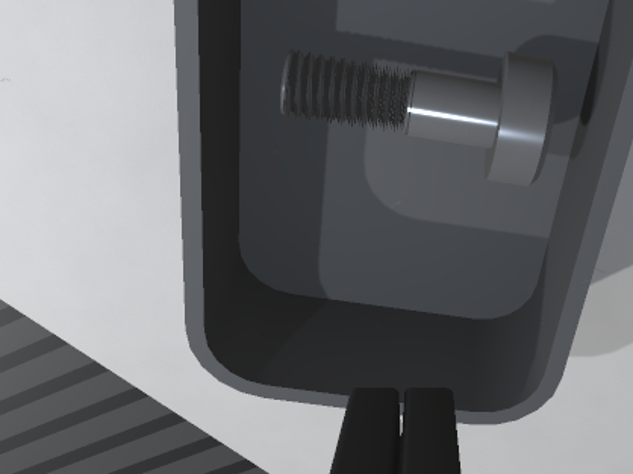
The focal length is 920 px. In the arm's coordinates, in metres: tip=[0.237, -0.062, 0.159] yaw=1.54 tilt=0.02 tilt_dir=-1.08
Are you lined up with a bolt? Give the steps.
Bolt: at (438, 106)
Where the gripper would land: (434, 120)
Gap right in the picture ≈ 0.002 m
Gap up in the picture ≈ 0.004 m
Picture right, in the arm's axes = (cos(yaw), sin(yaw)) = (cos(1.54), sin(1.54)) = (0.031, 1.000)
Picture up, in the arm's axes = (-sin(yaw), cos(yaw)) = (-1.000, 0.031)
Move = gap right × picture right + gap up × picture up = 0.002 × (0.031, 1.000) + 0.004 × (-1.000, 0.031) = (-0.004, 0.002) m
New position = tip + move = (0.237, -0.062) + (-0.004, 0.002) = (0.233, -0.060) m
Distance to move = √((-0.004)² + 0.002²) = 0.004 m
Lined up (within 0.02 m)? 0.004 < 0.02, so yes
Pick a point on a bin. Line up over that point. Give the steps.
Bin: at (392, 214)
Where the gripper would land: (434, 120)
Gap right in the picture ≈ -0.016 m
Gap up in the picture ≈ -0.049 m
Picture right, in the arm's axes = (cos(yaw), sin(yaw)) = (cos(1.54), sin(1.54)) = (0.031, 1.000)
Picture up, in the arm's axes = (-sin(yaw), cos(yaw)) = (-1.000, 0.031)
Move = gap right × picture right + gap up × picture up = -0.016 × (0.031, 1.000) + (-0.049) × (-1.000, 0.031) = (0.049, -0.018) m
New position = tip + move = (0.237, -0.062) + (0.049, -0.018) = (0.286, -0.080) m
Distance to move = √(0.049² + (-0.018)²) = 0.052 m
Already lined up (within 0.02 m)? 0.052 ≥ 0.02, so no
